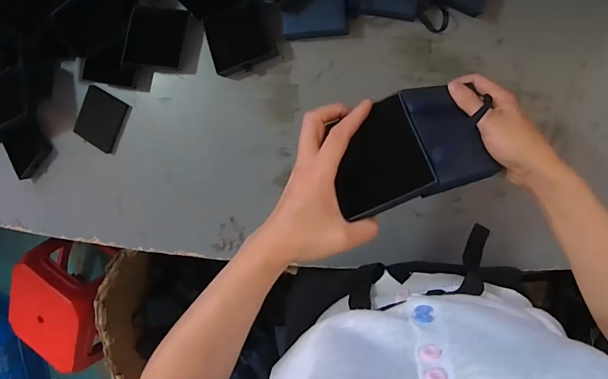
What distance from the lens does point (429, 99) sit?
35.9cm

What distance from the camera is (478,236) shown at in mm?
520

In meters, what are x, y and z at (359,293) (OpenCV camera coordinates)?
(0.055, 0.106, 0.416)

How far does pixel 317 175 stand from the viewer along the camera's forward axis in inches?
13.51

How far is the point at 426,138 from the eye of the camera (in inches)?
13.33

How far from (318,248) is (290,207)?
4.0cm

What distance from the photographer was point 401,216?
58.8cm

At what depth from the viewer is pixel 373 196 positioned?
35.3cm

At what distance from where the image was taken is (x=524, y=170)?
1.106 feet

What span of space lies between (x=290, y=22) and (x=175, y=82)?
0.20 meters

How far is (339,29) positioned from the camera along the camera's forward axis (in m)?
0.54

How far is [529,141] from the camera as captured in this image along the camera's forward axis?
1.064 feet

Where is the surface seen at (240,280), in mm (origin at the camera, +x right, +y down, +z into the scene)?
(-55, 76, 346)

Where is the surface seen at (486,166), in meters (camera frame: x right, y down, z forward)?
(0.164, -0.020, 0.354)
